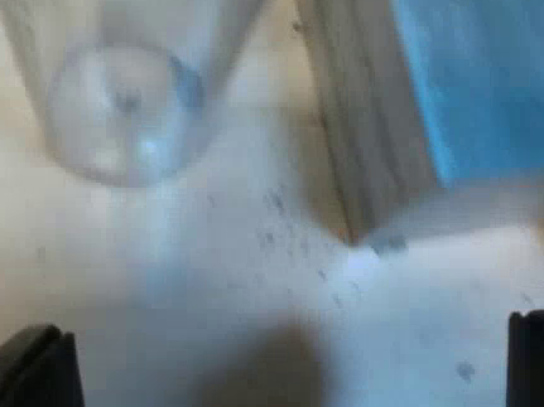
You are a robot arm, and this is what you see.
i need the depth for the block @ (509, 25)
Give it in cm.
15.3
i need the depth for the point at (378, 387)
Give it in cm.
17.7
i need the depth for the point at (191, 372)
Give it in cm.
17.0
